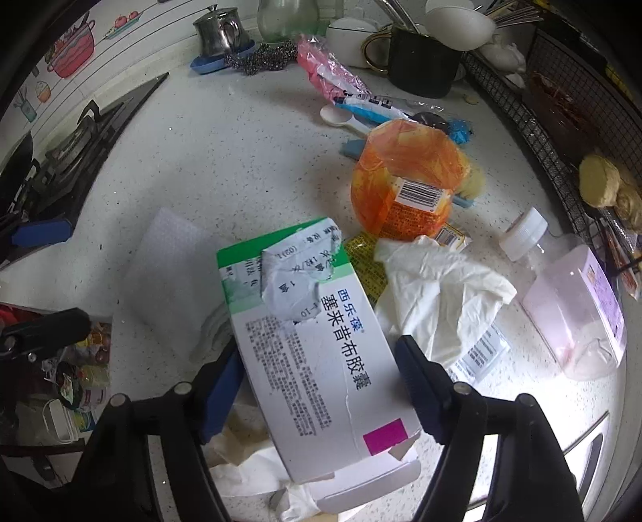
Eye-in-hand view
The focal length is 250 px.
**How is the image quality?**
The scene is fairly well lit and mostly in focus, with darker edges.

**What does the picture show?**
A black two-fingered gripper reaches over a cluttered, speckled kitchen counter with a green-and-white box, an orange wrapper, crumpled white tissue and a clear bottle with a white cap.

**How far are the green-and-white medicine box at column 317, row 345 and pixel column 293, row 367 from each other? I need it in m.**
approx. 0.013 m

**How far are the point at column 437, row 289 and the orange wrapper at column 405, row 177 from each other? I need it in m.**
approx. 0.057 m

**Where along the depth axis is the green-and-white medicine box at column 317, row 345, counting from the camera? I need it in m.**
approx. 0.090 m

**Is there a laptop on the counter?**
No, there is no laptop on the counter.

